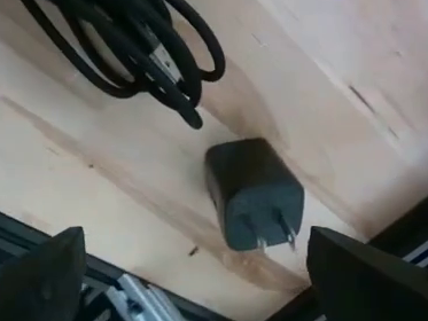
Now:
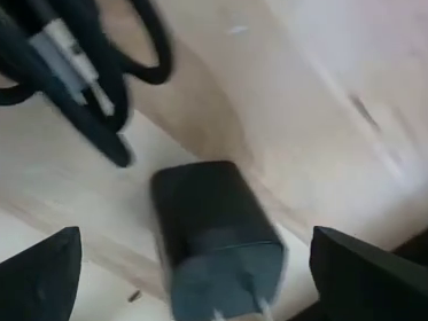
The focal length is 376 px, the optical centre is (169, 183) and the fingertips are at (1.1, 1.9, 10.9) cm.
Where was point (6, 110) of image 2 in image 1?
[115, 107]
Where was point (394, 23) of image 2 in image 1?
[375, 31]
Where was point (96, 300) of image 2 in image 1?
[164, 254]
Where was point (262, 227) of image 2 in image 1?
[288, 178]
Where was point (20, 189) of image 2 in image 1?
[117, 163]
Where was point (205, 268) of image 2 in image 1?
[247, 202]
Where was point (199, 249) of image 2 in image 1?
[241, 188]
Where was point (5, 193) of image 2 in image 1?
[107, 165]
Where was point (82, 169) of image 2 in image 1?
[160, 147]
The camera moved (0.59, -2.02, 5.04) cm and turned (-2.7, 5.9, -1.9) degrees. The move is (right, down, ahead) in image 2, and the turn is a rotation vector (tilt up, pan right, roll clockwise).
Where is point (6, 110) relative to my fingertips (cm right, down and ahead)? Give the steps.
Same point in image 1: (115, 107)
Lens distortion: small
Corrected for the turn = (115, 107) rotated by (2.7, -5.9, 1.9) degrees = (77, 84)
Parallax in x = 77 - 6 = 71 px
Pixels from centre = 77 - 169 = -92 px
Depth = (focal length * move right - pixels from centre * move ahead) / parallax = (376 * 0.59 - (-92) * 5.04) / 71 = (221.84 - (-463.68)) / 71 = 685.52 / 71 = 9.7 cm
Right of the camera = (x - centre x) * depth / focal length = (6 - 169) * 9.7 / 376 = -4.2 cm
Down from the camera = (y - centre y) * depth / focal length = (110 - 183) * 9.7 / 376 = -1.9 cm
From the fingertips = (right, down, depth) - fingertips = (-4.2, -1.9, 9.7) - (1.1, 1.9, 10.9) = (-5.3, -3.8, -1.2) cm
Between the fingers? no
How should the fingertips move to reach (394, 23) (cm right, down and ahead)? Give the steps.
Same point in image 1: (375, 31)
Lens distortion: small
Corrected for the turn = (375, 31) rotated by (2.7, -5.9, 1.9) degrees = (336, 24)
Parallax in x = 336 - 394 = -58 px
Pixels from centre = 336 - 169 = 167 px
Depth = (focal length * move right - pixels from centre * move ahead) / parallax = (376 * 0.59 - 167 * 5.04) / (-58) = (221.84 - 841.68) / (-58) = -619.84 / (-58) = 10.7 cm
Right of the camera = (x - centre x) * depth / focal length = (394 - 169) * 10.7 / 376 = 6.4 cm
Down from the camera = (y - centre y) * depth / focal length = (23 - 183) * 10.7 / 376 = -4.6 cm
From the fingertips = (right, down, depth) - fingertips = (6.4, -4.6, 10.7) - (1.1, 1.9, 10.9) = (5.3, -6.5, -0.2) cm
Between the fingers? no
